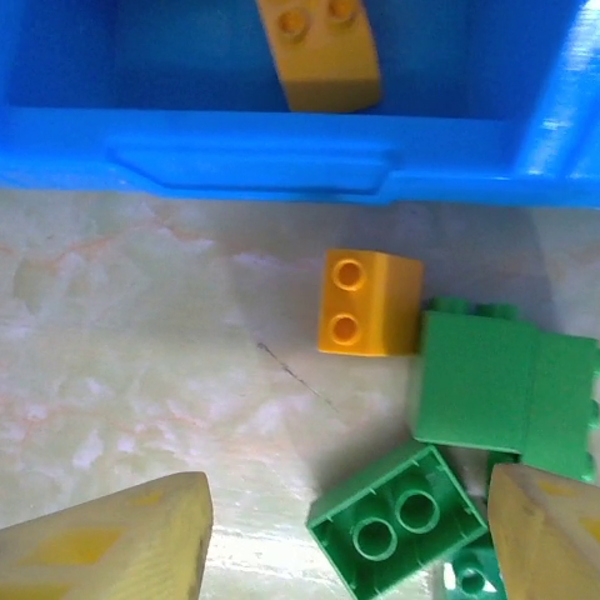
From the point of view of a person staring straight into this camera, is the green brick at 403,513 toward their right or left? Left.
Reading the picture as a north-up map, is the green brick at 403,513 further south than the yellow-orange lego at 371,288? Yes.
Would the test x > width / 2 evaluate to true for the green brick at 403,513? Yes.
